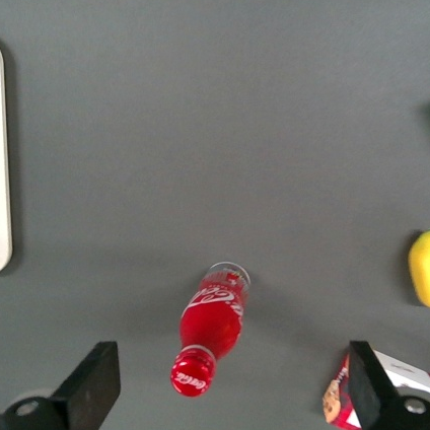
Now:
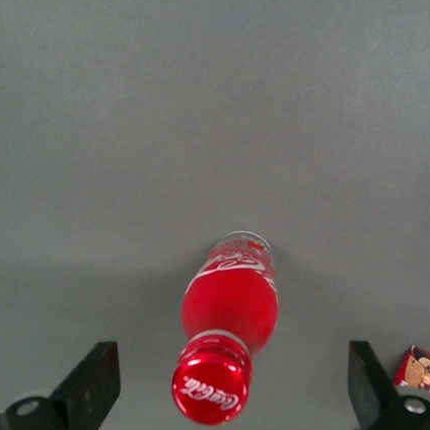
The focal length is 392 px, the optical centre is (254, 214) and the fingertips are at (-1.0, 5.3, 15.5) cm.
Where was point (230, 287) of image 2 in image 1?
[207, 316]
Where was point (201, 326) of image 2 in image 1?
[189, 341]
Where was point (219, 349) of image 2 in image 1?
[196, 357]
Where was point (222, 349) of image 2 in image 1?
[198, 357]
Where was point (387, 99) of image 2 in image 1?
[332, 162]
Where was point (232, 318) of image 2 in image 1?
[207, 337]
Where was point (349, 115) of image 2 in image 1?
[305, 173]
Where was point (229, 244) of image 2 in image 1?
[213, 277]
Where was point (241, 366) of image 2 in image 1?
[208, 366]
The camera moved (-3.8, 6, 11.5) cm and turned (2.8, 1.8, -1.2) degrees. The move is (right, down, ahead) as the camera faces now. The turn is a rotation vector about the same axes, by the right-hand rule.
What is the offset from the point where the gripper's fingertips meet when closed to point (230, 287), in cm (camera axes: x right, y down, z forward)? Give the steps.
Same point in image 1: (207, 316)
Lens distortion: small
Without the rotation = (207, 316) rotated by (-2.8, -1.8, 1.2) degrees = (191, 336)
Disparity in y = 336 - 287 = 49 px
Pixels from centre = 336 - 214 = 122 px
Depth = (focal length * move down - pixels from centre * move ahead) / disparity = (392 * 6 - 122 * 11.5) / 49 = (2352 - 1403) / 49 = 949 / 49 = 19.4 cm
Right of the camera = (x - centre x) * depth / focal length = (230 - 254) * 19.4 / 392 = -1.2 cm
Down from the camera = (y - centre y) * depth / focal length = (287 - 214) * 19.4 / 392 = 3.6 cm
From the fingertips = (right, down, depth) - fingertips = (-1.2, 3.6, 19.4) - (-1.0, 5.3, 15.5) = (-0.2, -1.7, 3.9) cm
If I closed now, would that point be between the fingertips? no
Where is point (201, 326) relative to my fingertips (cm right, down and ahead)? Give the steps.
Same point in image 1: (189, 341)
Lens distortion: small
Without the rotation = (189, 341) rotated by (-2.8, -1.8, 1.2) degrees = (172, 362)
Disparity in y = 362 - 326 = 36 px
Pixels from centre = 362 - 214 = 148 px
Depth = (focal length * move down - pixels from centre * move ahead) / disparity = (392 * 6 - 148 * 11.5) / 36 = (2352 - 1702) / 36 = 650 / 36 = 18.1 cm
Right of the camera = (x - centre x) * depth / focal length = (201 - 254) * 18.1 / 392 = -2.4 cm
Down from the camera = (y - centre y) * depth / focal length = (326 - 214) * 18.1 / 392 = 5.2 cm
From the fingertips = (right, down, depth) - fingertips = (-2.4, 5.2, 18.1) - (-1.0, 5.3, 15.5) = (-1.4, -0.1, 2.6) cm
If I closed now, would that point be between the fingertips? no
